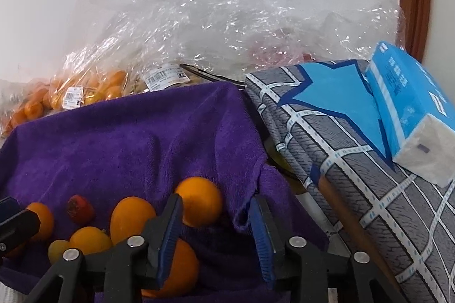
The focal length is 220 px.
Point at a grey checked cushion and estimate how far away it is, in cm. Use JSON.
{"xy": [389, 187], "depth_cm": 10.3}
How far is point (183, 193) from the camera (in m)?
0.139
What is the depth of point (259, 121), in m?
0.210
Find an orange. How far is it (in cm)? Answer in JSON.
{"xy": [199, 201], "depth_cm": 13.5}
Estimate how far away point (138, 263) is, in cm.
6.9
